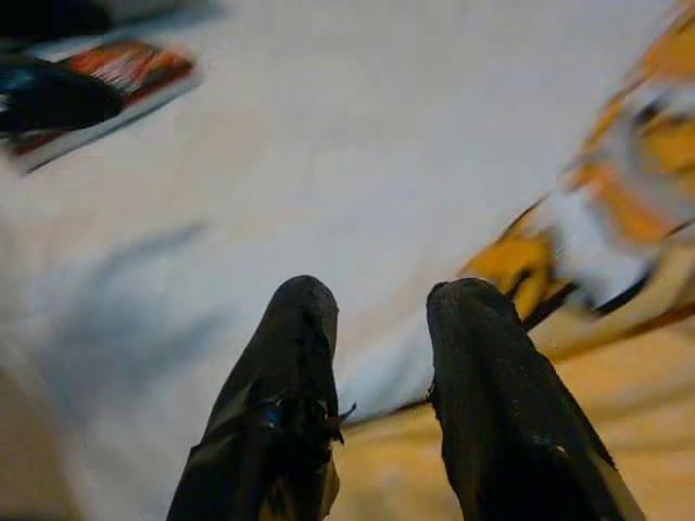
Which one is less deep in the scene, the point at (252, 223) or the point at (611, 110)?
the point at (252, 223)
Distance from the point at (555, 179) to the point at (190, 109)?
roughly 345 mm
How far back from the lens is the point at (437, 64)?
roughly 512 mm
How far does the camera sit from the point at (206, 71)?
roughly 493 mm
distance camera the point at (190, 109)
roughly 438 mm
Less than 500 mm between the lens and the point at (224, 161)?
yep
